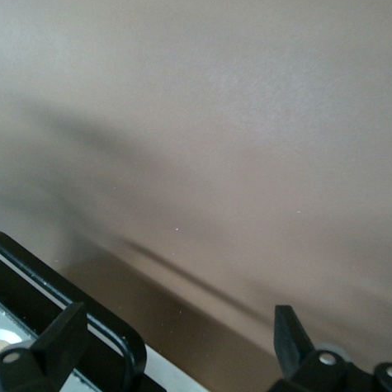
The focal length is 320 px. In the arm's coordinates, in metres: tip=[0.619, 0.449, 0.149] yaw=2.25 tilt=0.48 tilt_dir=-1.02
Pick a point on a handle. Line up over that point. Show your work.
Handle: at (64, 285)
Spot straight below the gripper: (265, 249)
Gap right in the picture ≈ -0.090 m
Gap up in the picture ≈ 0.000 m
Picture right, in the arm's axes = (cos(yaw), sin(yaw)) = (cos(2.25), sin(2.25)) = (-0.628, 0.778)
Picture up, in the arm's axes = (-sin(yaw), cos(yaw)) = (-0.778, -0.628)
Move = gap right · picture right + gap up · picture up = -0.090 · (-0.628, 0.778) + 0.000 · (-0.778, -0.628) = (0.057, -0.070) m
Goal = tip + move = (0.619, 0.449) + (0.057, -0.070) = (0.676, 0.379) m
Distance to move = √(0.057² + (-0.070)²) = 0.090 m
Lined up before the move (within 0.02 m)? 0.090 ≥ 0.02, so no
